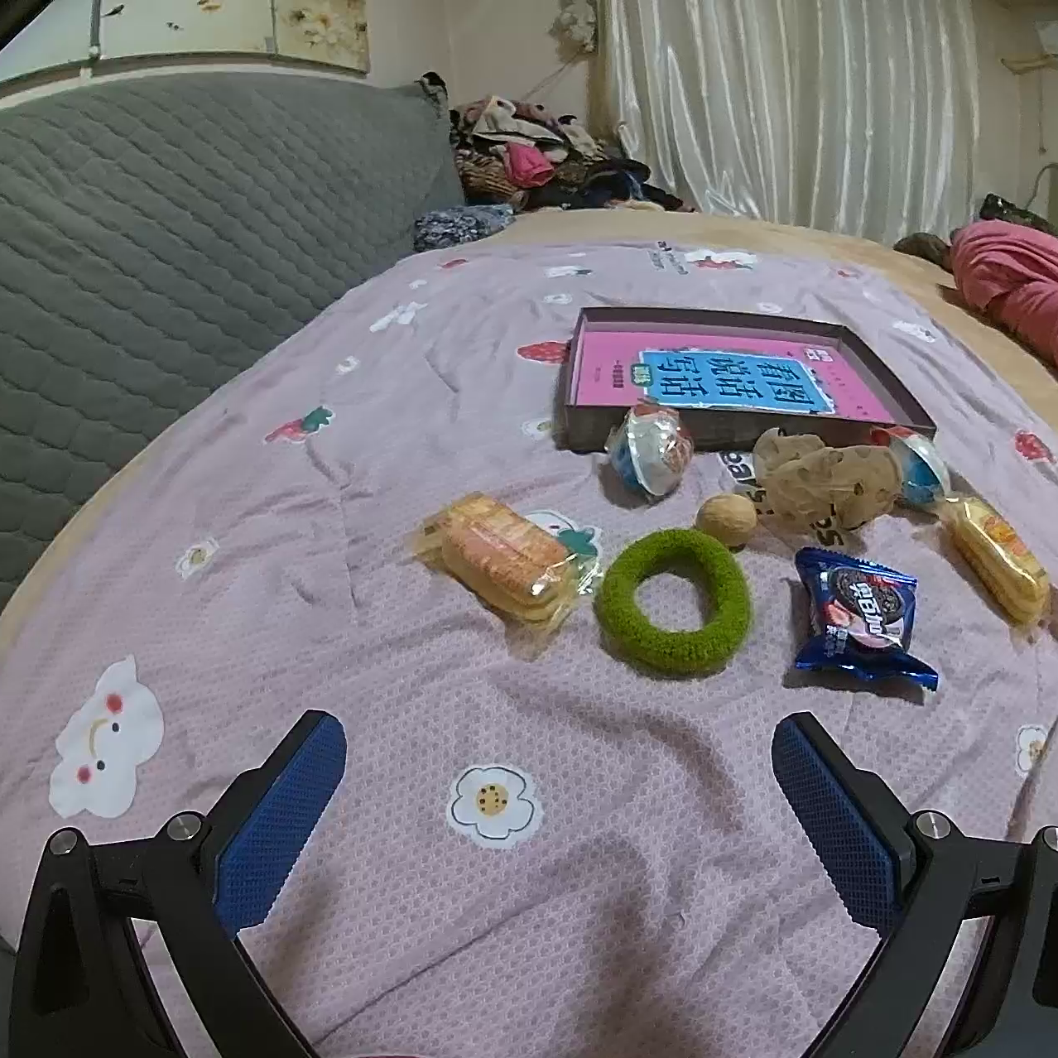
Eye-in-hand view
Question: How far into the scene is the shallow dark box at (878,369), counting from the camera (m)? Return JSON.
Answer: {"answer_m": 0.414}

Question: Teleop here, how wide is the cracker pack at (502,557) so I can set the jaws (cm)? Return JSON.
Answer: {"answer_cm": 4.8}

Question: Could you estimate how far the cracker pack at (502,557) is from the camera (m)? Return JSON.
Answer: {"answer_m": 0.249}

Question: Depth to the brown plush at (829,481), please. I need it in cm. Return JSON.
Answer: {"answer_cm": 25.0}

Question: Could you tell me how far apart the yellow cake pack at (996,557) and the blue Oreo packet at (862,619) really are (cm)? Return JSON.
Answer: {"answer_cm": 12.3}

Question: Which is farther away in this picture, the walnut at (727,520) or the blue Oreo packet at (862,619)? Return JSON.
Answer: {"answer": "walnut"}

